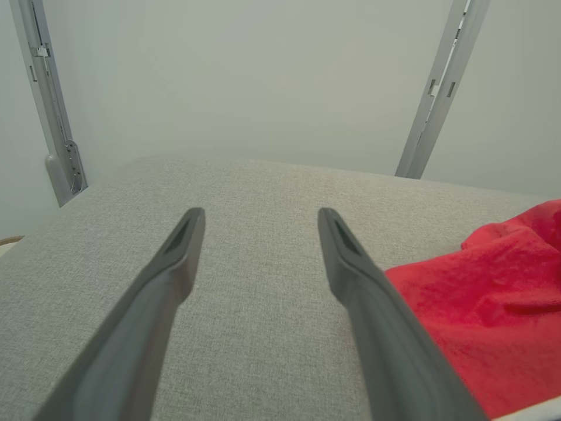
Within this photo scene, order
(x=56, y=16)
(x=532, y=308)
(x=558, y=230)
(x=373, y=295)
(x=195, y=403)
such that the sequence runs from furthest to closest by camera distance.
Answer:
(x=56, y=16)
(x=558, y=230)
(x=532, y=308)
(x=195, y=403)
(x=373, y=295)

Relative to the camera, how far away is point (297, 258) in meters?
0.29

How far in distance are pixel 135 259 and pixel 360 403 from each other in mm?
218

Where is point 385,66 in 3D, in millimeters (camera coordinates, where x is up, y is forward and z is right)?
(335, 676, 242)

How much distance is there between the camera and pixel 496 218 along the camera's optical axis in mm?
405

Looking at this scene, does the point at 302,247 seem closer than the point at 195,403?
No

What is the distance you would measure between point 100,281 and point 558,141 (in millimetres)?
1032

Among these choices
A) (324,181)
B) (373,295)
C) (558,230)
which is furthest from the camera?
(324,181)

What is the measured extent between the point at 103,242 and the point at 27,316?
0.09 meters

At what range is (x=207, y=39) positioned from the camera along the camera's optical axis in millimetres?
645

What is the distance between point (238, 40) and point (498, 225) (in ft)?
2.05

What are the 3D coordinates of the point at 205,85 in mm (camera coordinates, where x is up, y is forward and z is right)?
(319, 701, -189)

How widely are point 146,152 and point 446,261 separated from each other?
31.49 inches

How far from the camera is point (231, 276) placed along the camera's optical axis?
25.9 cm

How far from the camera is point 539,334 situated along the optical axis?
21.3cm

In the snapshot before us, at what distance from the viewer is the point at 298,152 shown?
31.19 inches

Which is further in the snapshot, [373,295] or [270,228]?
[270,228]

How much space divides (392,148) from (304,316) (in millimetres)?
660

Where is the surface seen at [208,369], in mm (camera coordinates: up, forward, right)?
(-111, 195, -50)

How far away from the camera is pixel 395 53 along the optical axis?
662 millimetres

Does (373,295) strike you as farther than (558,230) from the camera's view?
No

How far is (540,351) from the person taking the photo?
20.5 centimetres

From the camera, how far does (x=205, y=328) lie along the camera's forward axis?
0.709 feet
